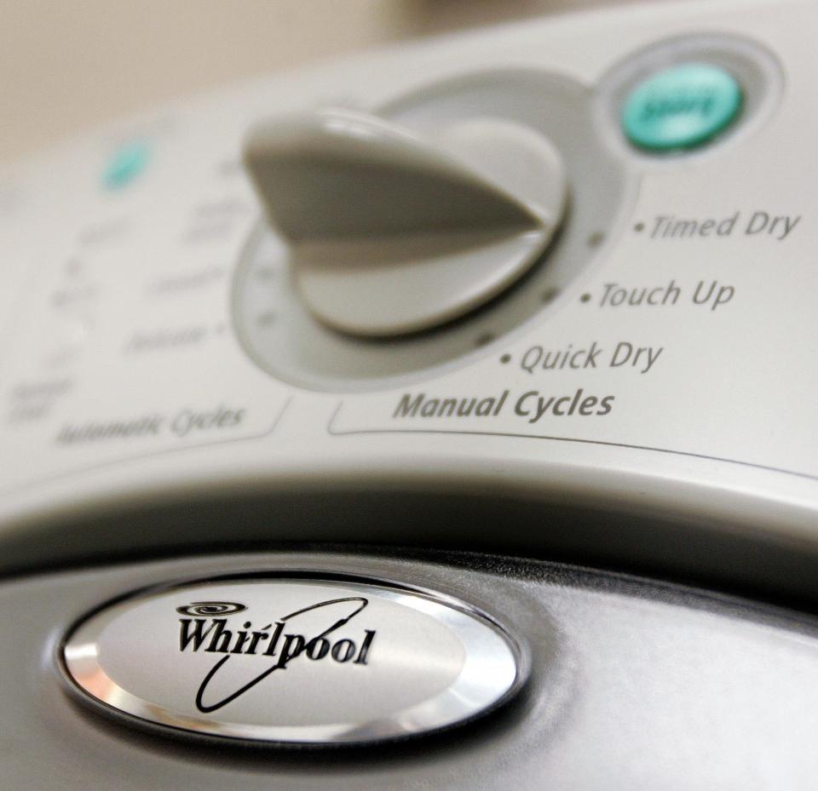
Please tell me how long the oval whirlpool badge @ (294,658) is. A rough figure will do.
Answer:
7 centimetres.
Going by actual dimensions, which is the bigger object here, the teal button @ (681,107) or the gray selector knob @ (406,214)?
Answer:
The gray selector knob.
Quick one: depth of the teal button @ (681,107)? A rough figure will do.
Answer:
23 centimetres.
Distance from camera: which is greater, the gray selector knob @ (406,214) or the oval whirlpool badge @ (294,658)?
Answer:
The gray selector knob.
